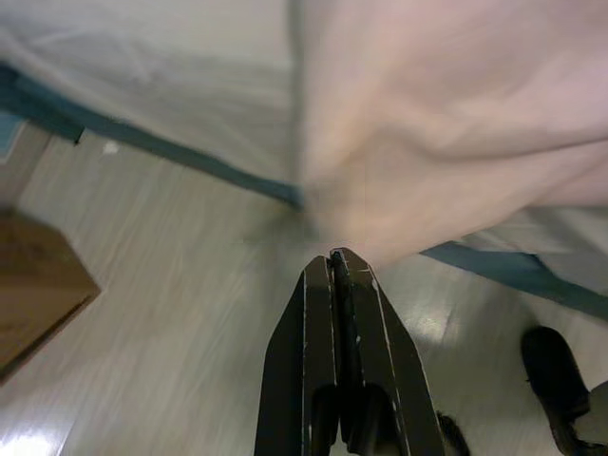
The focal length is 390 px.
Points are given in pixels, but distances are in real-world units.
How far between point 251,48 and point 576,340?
2.102 feet

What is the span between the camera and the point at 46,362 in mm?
771

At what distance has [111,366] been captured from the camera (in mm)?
745

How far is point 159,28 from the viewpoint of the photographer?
38.3 cm

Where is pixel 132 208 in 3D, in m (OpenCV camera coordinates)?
(-0.389, -0.028, 0.832)

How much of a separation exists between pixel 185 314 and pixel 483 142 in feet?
2.212

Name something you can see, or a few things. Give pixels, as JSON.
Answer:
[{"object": "brown box", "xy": [38, 286]}]

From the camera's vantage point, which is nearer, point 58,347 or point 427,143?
point 427,143

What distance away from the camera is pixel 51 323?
74.0 cm

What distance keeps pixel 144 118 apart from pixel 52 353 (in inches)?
22.38

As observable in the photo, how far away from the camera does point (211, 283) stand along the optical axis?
74.8cm

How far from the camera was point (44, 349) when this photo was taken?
78.0 cm

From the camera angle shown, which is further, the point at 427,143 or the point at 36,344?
the point at 36,344

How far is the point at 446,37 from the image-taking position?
0.586 ft

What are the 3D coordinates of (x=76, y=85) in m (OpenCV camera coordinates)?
(-0.321, -0.185, 0.522)

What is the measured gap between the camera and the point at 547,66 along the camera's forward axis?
0.593ft

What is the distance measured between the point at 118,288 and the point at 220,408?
1.060 feet

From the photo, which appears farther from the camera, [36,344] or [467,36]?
[36,344]
